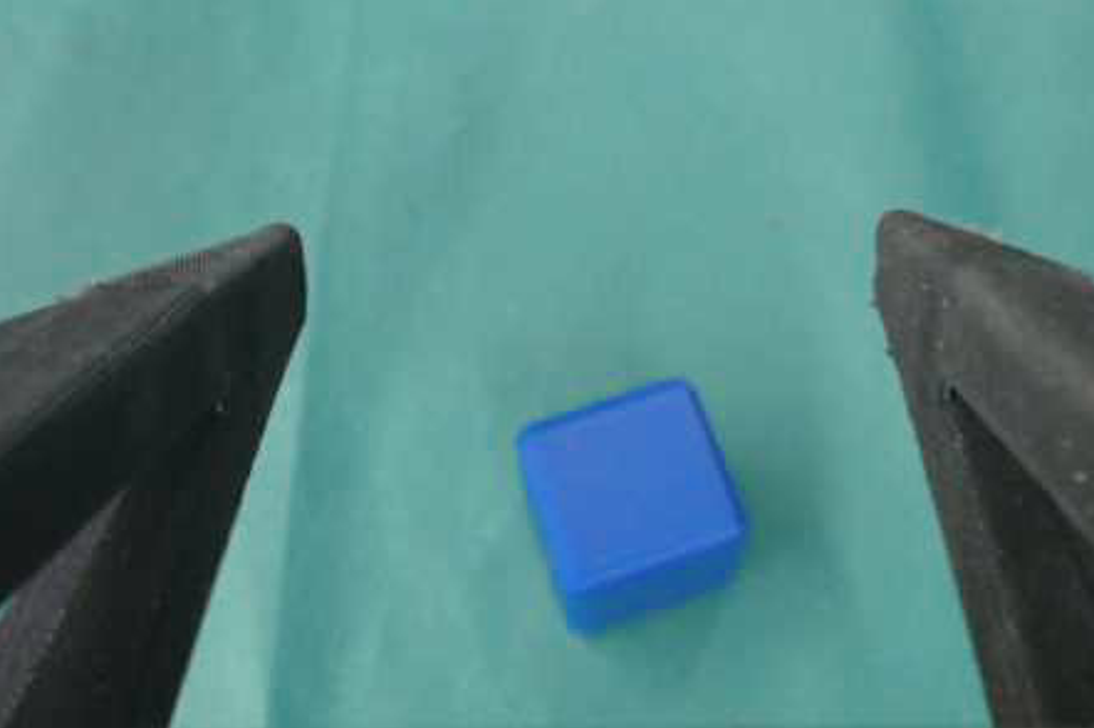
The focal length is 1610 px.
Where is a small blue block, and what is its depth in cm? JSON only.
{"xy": [637, 506], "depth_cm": 34.3}
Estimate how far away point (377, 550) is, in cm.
38.2
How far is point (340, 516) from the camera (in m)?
0.384
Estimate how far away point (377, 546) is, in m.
0.382
